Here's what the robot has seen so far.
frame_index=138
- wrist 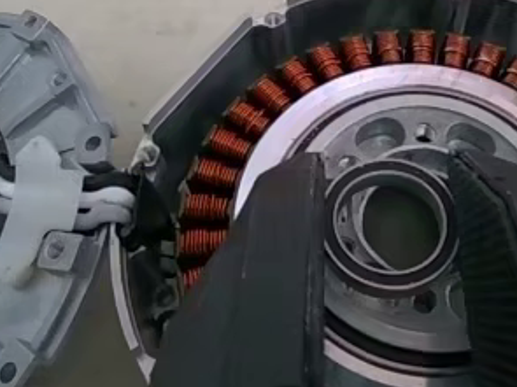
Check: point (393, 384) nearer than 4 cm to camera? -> no
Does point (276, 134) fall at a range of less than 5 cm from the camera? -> no
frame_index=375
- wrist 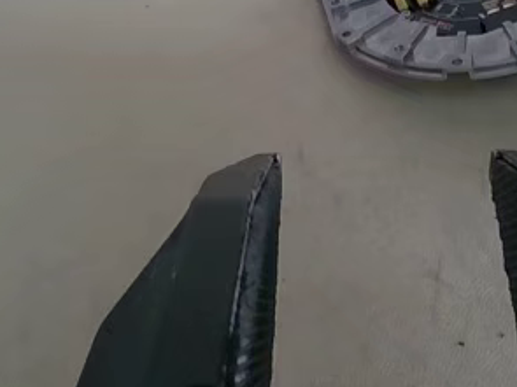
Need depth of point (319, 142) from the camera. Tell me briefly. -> Around 17.2 cm.
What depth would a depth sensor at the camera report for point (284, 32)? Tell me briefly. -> Estimated at 19.6 cm.
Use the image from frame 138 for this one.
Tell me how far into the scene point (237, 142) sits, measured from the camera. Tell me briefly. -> Looks like 11.4 cm.
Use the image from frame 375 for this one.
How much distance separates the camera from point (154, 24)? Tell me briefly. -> It's roughly 19.9 cm from the lens.
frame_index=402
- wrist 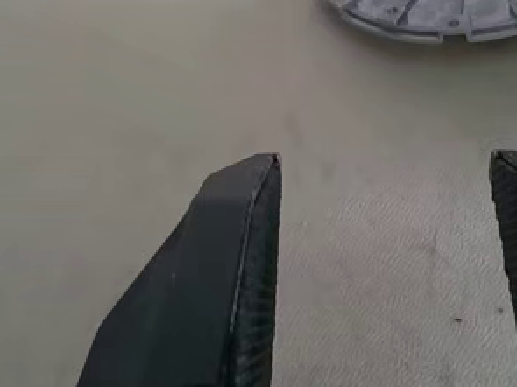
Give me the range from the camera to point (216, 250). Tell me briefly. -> About 7.7 cm from the camera.
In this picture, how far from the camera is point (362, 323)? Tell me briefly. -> Around 13.4 cm.
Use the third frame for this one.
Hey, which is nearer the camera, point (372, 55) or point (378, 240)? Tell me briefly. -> It's point (378, 240).
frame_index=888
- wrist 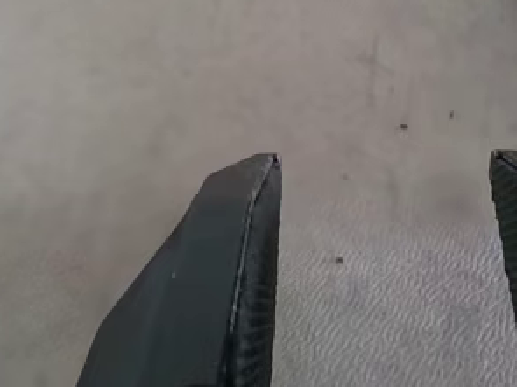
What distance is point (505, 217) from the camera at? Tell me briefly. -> Point (505, 217) sits about 10.7 cm away.
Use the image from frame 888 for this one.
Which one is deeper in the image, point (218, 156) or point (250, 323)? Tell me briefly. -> Point (218, 156) is the farther one.
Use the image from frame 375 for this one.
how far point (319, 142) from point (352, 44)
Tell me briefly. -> Best guess: 2.9 cm.
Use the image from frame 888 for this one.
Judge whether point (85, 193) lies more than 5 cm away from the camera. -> yes
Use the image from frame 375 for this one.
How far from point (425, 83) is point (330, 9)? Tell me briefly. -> They're about 3.5 cm apart.
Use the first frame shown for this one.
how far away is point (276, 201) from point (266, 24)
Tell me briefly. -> The distance is about 4.2 cm.
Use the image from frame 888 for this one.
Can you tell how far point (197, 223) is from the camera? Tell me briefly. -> Roughly 8.6 cm.
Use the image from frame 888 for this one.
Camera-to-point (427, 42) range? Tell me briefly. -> It's 12.5 cm away.
